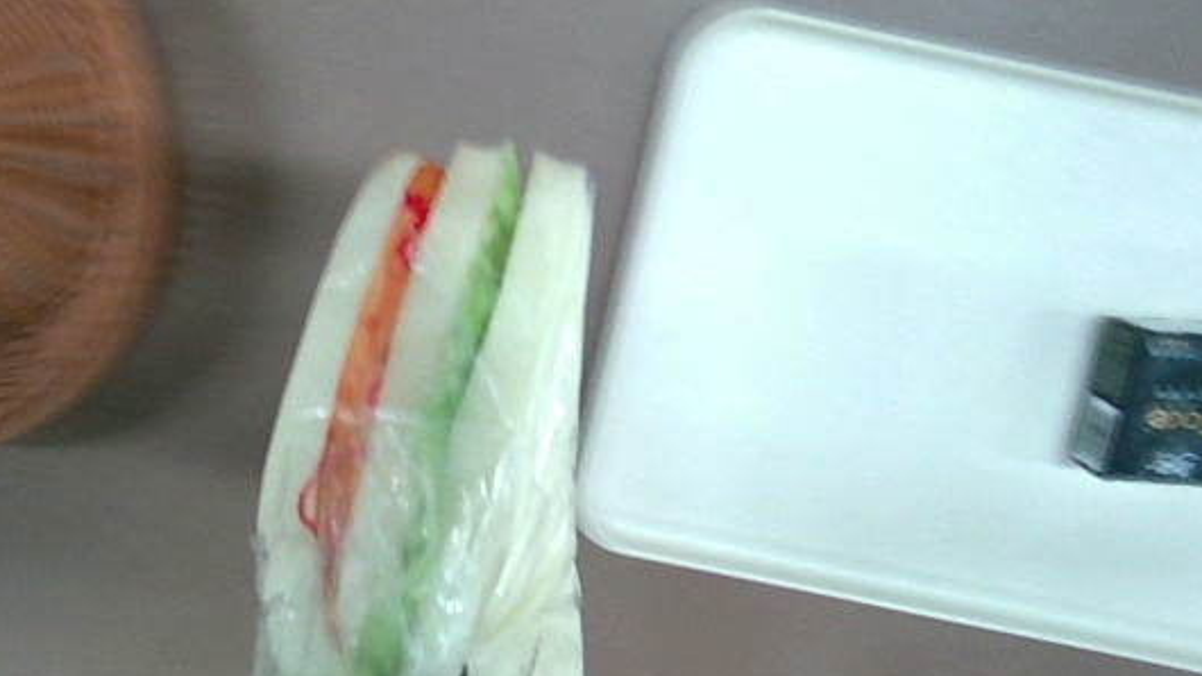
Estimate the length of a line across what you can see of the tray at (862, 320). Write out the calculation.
Physical size ≈ 27.0 cm
Edges: (892, 610), (1006, 59)
Size in the image = sqrt((1006 - 892)^2 + (610 - 59)^2) = 563 px
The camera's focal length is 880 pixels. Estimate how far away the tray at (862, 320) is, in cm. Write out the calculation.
Distance = focal length * physical size / size in the image = 880 * 27.0 / 563 = 42.2 cm
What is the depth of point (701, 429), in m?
0.43
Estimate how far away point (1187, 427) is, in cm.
38.7
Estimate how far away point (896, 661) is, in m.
0.46
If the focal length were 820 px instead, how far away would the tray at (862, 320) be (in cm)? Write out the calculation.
Distance = focal length * physical size / size in the image = 820 * 27.0 / 563 = 39.3 cm
